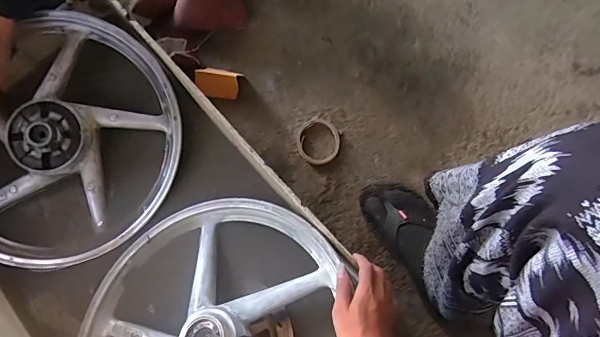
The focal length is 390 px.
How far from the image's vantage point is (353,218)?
720 millimetres

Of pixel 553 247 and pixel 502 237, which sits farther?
pixel 502 237

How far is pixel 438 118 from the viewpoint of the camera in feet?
2.481

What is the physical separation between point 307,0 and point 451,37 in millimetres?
308

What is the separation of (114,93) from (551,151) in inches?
36.69

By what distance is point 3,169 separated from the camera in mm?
808

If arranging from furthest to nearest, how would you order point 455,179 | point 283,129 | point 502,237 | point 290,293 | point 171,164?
point 283,129 → point 171,164 → point 290,293 → point 455,179 → point 502,237

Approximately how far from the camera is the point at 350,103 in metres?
0.777

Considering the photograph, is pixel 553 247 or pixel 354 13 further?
pixel 354 13

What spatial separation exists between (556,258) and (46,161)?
73.3cm

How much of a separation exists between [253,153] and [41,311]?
0.503 m

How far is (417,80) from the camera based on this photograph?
0.781 meters

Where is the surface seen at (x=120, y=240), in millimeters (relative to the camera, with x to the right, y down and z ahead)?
(-312, 126, 687)

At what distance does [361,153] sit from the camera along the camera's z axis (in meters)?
0.752

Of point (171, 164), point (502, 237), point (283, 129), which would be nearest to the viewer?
point (502, 237)

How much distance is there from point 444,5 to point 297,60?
0.334 meters

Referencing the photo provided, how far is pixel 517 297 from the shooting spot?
0.317 meters

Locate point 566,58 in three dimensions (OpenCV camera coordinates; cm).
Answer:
(52.7, -21.7, 77.5)

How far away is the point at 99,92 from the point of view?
940 millimetres

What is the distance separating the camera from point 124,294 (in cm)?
66.6

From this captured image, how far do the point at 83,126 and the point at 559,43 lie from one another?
912 mm

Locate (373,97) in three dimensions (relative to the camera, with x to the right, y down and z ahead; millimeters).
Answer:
(144, -140, 776)

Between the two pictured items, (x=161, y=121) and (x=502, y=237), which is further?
(x=161, y=121)
